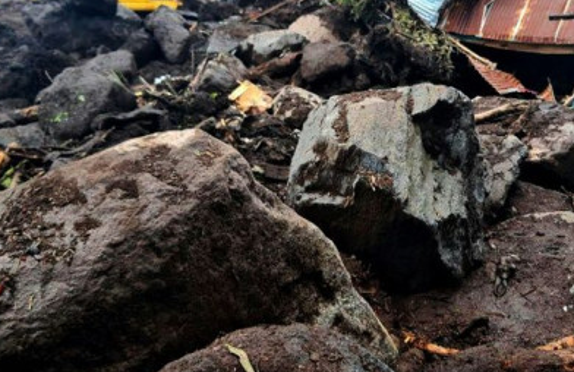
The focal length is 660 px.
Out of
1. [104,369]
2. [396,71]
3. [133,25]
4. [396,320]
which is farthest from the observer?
[133,25]

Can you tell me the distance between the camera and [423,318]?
14.6ft

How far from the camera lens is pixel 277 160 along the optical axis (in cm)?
659

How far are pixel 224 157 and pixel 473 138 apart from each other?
2587 mm

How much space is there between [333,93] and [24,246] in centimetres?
729

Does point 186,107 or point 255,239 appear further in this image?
point 186,107

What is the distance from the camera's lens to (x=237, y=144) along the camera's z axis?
6.95m

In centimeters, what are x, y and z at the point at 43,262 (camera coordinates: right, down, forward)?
(-102, 32, 289)

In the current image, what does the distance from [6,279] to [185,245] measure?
73cm

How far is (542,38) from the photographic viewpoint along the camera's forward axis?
1181 cm

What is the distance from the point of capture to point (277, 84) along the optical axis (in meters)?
10.4

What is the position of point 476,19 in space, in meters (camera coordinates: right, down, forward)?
(3.80, -3.32, 12.79)

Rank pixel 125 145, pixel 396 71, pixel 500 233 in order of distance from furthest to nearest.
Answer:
pixel 396 71 → pixel 500 233 → pixel 125 145

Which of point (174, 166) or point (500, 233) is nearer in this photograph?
point (174, 166)

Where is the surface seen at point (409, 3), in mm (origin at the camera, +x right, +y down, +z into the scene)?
(2351, -3505, 12347)

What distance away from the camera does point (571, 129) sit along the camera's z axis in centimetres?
672

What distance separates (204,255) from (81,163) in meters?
0.88

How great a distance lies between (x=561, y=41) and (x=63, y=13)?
9.72 meters

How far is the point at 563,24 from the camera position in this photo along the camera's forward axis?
11823 millimetres

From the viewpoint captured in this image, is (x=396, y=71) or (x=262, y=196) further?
(x=396, y=71)

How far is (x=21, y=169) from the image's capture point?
688 centimetres

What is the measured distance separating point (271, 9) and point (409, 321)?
12080 mm

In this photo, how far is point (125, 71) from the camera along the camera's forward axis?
36.6 feet
